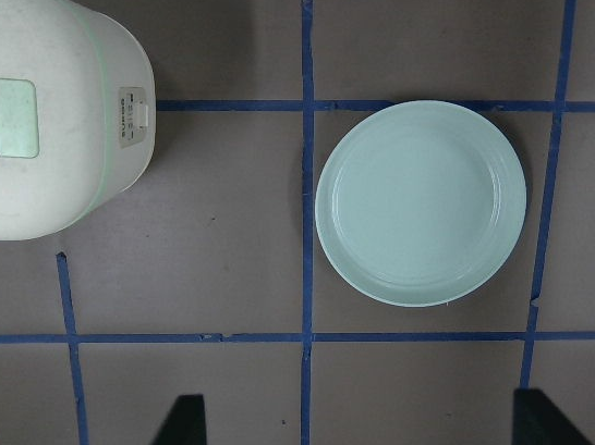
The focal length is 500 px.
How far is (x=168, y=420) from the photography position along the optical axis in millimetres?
132

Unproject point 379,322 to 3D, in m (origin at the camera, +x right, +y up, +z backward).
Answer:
(0.084, -0.102, -0.510)

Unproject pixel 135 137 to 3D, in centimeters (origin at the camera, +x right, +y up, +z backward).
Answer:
(-12.0, 6.3, -37.9)

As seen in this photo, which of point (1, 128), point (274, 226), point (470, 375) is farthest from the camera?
point (470, 375)

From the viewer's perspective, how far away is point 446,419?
0.537 metres

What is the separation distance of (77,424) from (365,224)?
376 mm

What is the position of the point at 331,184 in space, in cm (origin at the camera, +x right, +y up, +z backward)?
(3.2, 3.5, -46.1)

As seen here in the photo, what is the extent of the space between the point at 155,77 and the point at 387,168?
0.224m

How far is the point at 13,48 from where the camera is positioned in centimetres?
28.0

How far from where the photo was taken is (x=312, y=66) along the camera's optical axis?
1.465ft

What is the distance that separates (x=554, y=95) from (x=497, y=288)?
0.193 m

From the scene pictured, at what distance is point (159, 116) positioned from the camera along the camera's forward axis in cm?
46.2

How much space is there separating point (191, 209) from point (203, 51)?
0.145 meters

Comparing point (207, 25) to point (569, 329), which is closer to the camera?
point (207, 25)

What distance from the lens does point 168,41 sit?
17.52 inches

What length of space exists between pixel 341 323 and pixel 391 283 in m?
0.068

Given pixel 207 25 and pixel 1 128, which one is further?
pixel 207 25

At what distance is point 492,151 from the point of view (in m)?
0.452

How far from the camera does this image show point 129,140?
36.4 centimetres

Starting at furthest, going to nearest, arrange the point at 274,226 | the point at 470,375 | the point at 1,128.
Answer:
the point at 470,375 > the point at 274,226 > the point at 1,128

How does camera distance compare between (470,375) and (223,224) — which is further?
(470,375)

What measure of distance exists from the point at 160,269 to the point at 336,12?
0.291 metres

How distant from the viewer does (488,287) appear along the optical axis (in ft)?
1.629
